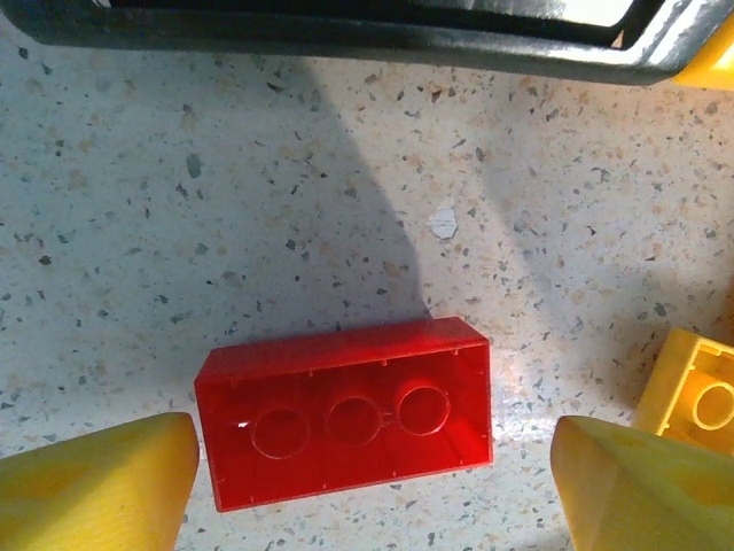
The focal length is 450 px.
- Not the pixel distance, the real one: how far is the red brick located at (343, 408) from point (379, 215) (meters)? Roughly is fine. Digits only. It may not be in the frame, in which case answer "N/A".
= 0.05
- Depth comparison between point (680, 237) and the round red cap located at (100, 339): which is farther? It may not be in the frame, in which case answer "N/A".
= N/A
